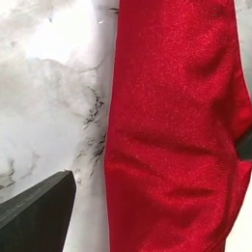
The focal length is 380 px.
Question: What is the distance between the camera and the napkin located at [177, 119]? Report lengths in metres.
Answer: 0.183

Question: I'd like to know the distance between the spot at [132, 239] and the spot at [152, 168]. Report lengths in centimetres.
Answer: 3.8

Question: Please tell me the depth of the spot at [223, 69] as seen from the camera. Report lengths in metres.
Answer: 0.183

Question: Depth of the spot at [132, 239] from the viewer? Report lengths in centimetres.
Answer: 19.3

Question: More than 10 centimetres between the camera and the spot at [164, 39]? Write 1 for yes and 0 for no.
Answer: 1

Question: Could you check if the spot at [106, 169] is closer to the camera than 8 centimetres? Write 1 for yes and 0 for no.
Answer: 0

